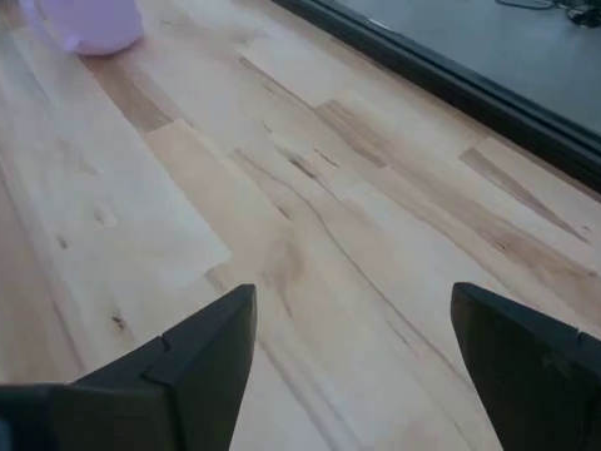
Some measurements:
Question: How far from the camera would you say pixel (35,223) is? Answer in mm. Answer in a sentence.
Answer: Pixel (35,223) has a depth from the camera of 277 millimetres.

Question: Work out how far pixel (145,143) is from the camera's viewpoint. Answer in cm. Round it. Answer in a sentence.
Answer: Pixel (145,143) sits 33 centimetres from the camera.

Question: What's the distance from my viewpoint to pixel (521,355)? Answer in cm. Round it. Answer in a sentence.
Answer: Along the camera's viewing axis, pixel (521,355) is 7 centimetres out.

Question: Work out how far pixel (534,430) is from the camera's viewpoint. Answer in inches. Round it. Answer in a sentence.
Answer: The distance between the lens and pixel (534,430) is 3 inches.

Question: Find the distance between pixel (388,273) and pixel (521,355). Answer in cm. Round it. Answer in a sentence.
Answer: The distance from pixel (388,273) to pixel (521,355) is 17 centimetres.

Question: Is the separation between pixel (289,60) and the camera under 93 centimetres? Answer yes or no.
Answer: Yes

